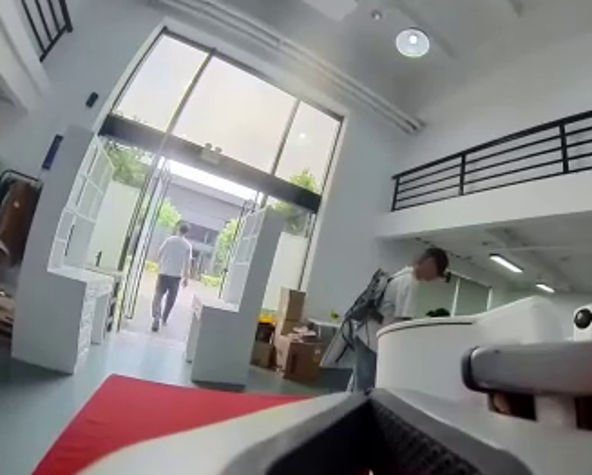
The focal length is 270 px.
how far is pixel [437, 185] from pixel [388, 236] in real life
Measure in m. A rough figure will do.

Somewhere around 1.1 meters.

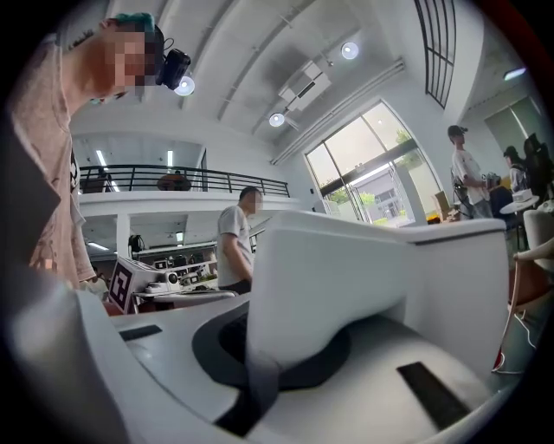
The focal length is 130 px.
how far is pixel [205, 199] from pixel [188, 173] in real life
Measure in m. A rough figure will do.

Somewhere around 1.1 meters.

